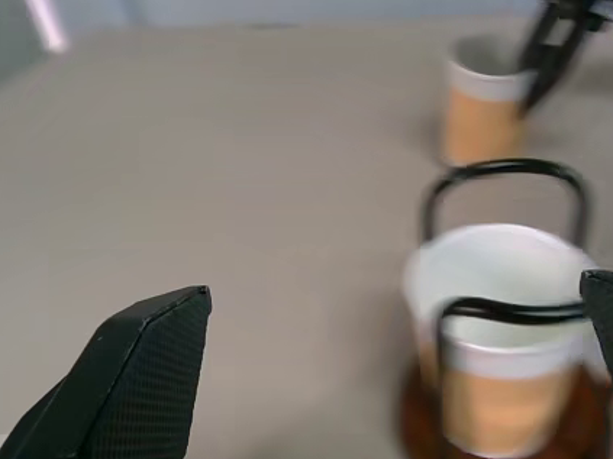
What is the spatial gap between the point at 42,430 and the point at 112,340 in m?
0.02

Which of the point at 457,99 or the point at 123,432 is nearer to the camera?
the point at 123,432

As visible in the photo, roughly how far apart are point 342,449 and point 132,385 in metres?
0.23

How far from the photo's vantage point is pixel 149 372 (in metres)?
0.08

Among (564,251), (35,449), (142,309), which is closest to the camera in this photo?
(35,449)

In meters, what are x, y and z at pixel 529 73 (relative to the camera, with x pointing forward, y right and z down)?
(0.374, 0.149, -0.105)

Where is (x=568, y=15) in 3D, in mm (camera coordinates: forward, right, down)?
(337, 159, -130)

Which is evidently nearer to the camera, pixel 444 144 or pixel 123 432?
pixel 123 432

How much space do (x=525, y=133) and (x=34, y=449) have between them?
1.445ft

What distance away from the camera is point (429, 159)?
1.428 feet

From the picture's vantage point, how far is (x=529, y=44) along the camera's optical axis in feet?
1.20

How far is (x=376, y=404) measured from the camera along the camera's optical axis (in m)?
0.29

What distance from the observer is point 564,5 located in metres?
0.33

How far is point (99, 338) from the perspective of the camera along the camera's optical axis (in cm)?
7.7

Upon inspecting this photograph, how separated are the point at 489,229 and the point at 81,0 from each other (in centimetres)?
88.0

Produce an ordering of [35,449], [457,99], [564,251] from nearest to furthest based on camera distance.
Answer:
[35,449]
[564,251]
[457,99]

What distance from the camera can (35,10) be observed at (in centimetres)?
88.4

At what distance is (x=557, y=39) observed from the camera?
1.194 feet

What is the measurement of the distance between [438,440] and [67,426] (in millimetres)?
236

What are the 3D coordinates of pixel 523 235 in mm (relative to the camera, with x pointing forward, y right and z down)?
(239, 92, 2)

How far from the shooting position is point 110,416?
66 mm

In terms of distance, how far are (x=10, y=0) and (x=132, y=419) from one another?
966 mm

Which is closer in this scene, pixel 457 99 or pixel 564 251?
pixel 564 251
